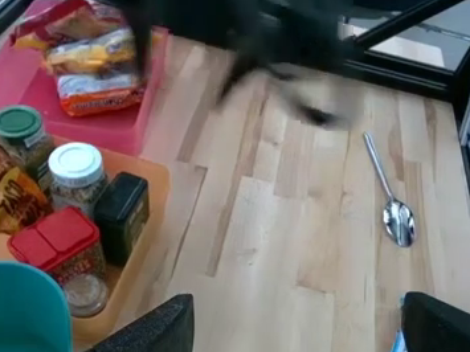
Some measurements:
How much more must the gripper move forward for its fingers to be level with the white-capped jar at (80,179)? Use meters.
0.272 meters in the pointing direction.
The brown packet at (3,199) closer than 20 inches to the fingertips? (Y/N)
Y
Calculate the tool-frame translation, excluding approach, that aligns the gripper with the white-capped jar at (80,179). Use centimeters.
Move 17.0 centimeters to the left and 2.6 centimeters down.
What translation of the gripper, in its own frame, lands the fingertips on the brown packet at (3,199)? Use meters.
In the tool frame, the offset from the fingertips to the brown packet at (3,199) is 0.240 meters to the left, 0.043 meters down and 0.268 meters forward.
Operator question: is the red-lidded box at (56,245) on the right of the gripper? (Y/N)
N
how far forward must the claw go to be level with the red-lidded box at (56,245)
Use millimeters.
Around 236 millimeters forward.
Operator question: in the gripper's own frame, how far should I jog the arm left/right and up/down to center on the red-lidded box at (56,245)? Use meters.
The in-plane displacement from the gripper axis to the red-lidded box at (56,245) amounts to 0.183 meters to the left and 0.075 meters down.
